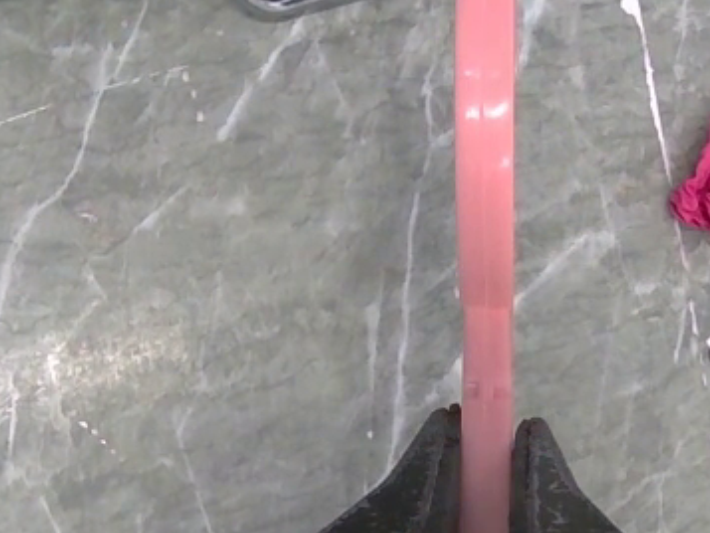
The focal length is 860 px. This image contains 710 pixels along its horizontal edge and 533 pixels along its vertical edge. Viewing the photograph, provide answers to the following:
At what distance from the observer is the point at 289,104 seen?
1.166 feet

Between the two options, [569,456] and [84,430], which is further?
[569,456]

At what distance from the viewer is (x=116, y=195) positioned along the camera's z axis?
1.110 ft

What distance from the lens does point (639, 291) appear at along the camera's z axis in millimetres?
371

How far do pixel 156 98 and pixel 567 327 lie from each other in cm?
18.6

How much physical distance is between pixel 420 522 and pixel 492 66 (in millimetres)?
69

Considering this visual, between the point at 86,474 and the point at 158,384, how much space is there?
0.039 metres

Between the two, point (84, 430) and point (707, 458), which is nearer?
point (84, 430)

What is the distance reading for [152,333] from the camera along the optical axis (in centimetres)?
33.3

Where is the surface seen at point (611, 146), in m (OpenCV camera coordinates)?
(0.116, -0.055, 0.379)

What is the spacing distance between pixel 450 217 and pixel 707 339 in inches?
5.24

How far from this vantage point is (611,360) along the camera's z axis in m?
0.364

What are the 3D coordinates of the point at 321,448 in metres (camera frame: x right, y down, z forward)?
(-0.012, 0.070, 0.337)

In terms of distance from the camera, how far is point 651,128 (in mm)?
384

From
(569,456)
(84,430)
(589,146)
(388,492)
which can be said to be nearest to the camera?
(388,492)

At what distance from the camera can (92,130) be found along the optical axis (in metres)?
0.340

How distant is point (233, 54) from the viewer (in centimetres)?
35.4

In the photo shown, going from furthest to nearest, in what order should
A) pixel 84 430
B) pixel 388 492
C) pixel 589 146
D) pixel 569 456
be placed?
pixel 589 146 > pixel 569 456 > pixel 84 430 > pixel 388 492

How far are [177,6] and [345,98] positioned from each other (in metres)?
0.069

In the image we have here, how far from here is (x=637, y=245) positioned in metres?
0.374

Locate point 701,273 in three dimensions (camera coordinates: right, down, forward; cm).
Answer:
(16.0, 0.2, 37.9)

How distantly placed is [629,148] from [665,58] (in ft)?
0.163

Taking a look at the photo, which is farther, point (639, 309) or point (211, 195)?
point (639, 309)
